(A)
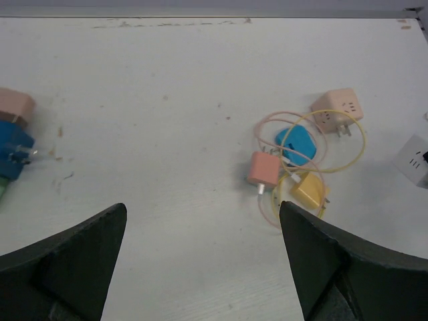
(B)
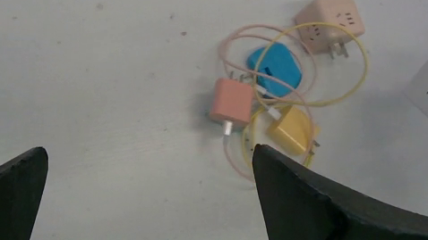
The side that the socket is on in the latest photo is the right.
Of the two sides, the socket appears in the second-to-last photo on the right.
